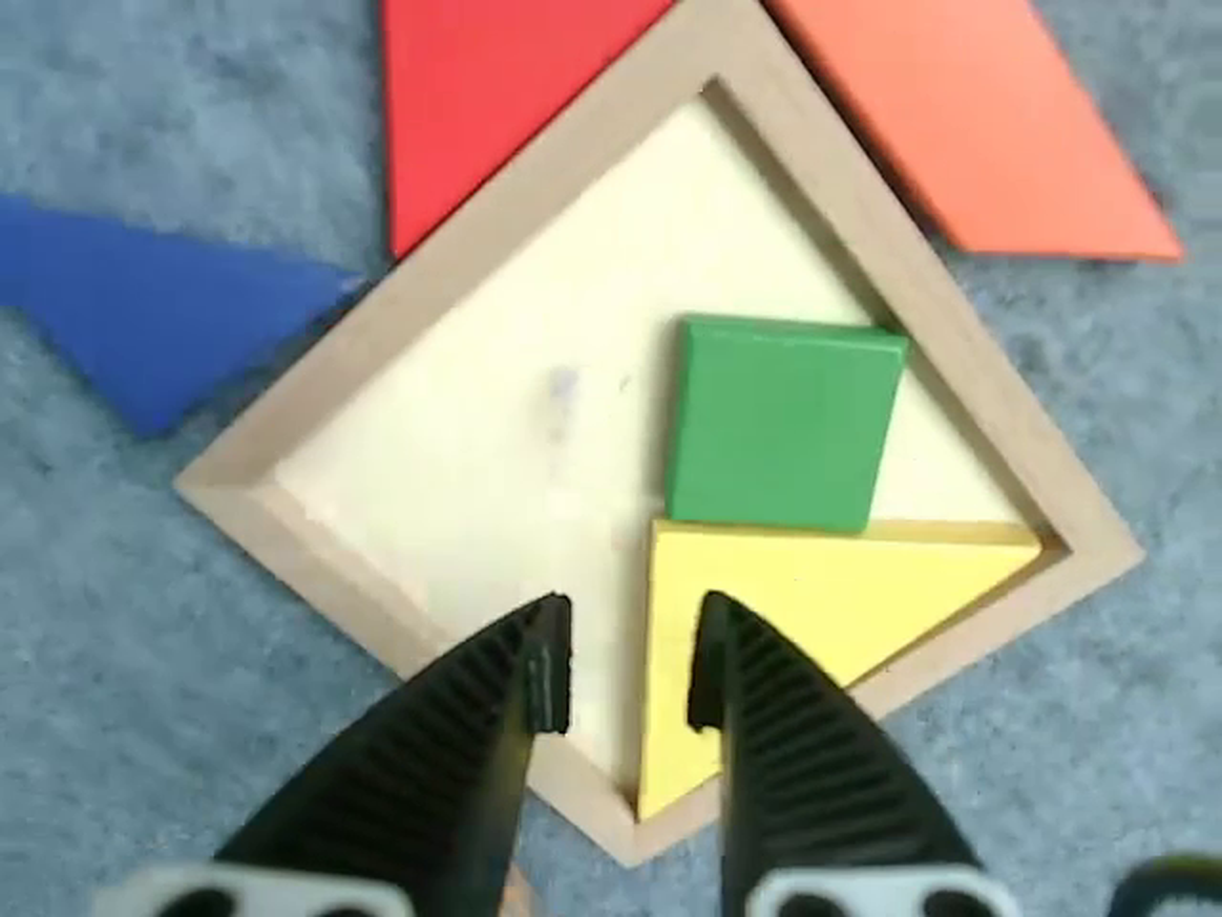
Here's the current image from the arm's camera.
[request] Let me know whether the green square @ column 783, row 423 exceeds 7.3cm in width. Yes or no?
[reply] No
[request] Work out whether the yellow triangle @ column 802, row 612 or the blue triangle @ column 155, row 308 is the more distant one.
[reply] The yellow triangle
